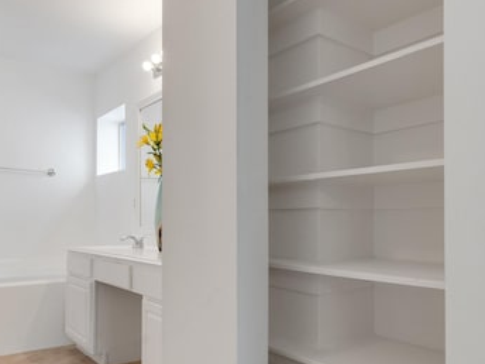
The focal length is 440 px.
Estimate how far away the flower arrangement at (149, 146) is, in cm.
227.7
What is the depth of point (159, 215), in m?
2.298
